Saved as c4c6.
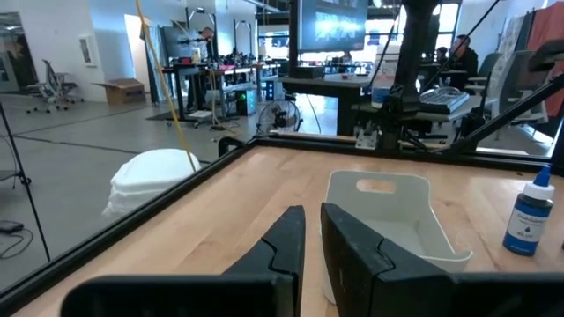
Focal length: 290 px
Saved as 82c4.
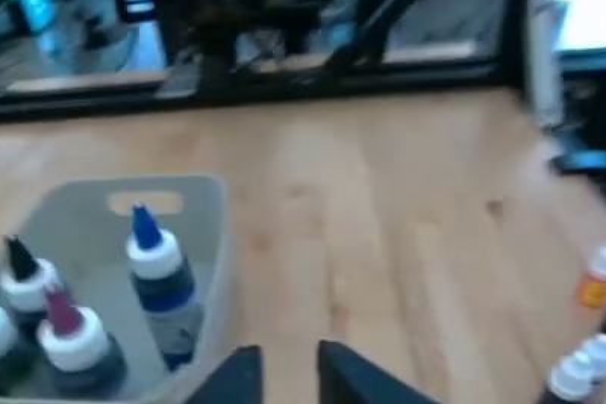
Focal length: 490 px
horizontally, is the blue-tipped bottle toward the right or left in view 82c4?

left

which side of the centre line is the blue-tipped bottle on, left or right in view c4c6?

right

